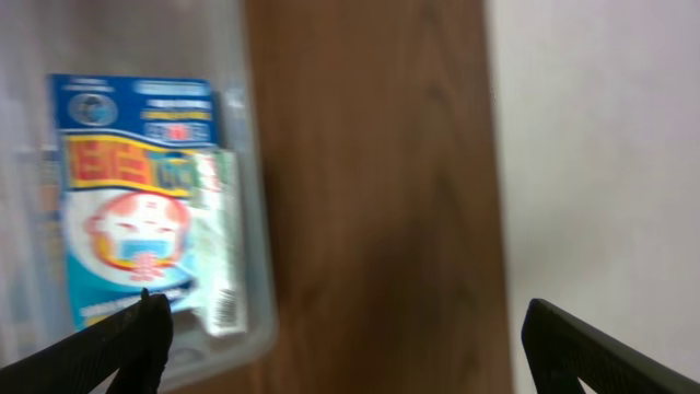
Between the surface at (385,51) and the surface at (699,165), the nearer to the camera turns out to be the surface at (699,165).
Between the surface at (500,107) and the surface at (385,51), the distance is 17 cm.
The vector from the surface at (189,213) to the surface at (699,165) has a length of 40 cm.
